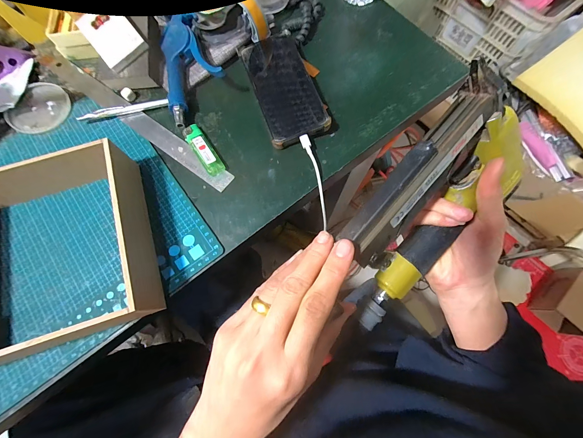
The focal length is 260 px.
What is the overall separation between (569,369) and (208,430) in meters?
1.263

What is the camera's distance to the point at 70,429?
0.451 metres

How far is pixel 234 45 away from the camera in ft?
1.185

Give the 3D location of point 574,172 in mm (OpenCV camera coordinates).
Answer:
(814, -135, 740)

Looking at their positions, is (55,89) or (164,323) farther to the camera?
(164,323)

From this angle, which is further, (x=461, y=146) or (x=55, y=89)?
(x=55, y=89)

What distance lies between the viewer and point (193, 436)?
0.182 m

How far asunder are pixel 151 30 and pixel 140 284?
0.330 m

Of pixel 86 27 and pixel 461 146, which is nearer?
pixel 461 146

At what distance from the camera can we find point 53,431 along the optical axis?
42.5 cm

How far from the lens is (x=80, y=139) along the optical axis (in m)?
0.330

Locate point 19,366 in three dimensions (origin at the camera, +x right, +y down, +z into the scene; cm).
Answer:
(-27.7, 15.0, 26.1)

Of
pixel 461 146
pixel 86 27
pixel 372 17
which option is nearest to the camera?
pixel 461 146

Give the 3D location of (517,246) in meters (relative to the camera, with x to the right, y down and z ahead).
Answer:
(0.862, 0.104, 0.982)

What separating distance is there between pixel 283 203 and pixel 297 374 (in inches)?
7.77

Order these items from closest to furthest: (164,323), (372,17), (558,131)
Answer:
(372,17), (558,131), (164,323)

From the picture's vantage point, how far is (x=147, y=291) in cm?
24.6

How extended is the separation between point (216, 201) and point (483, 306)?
0.306 metres

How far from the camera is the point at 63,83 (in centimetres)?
35.6

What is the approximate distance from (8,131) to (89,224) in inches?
6.83

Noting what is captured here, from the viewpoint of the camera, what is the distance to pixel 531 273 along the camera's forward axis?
0.962 m

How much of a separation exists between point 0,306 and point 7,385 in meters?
0.080

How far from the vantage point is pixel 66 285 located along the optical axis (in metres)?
0.280
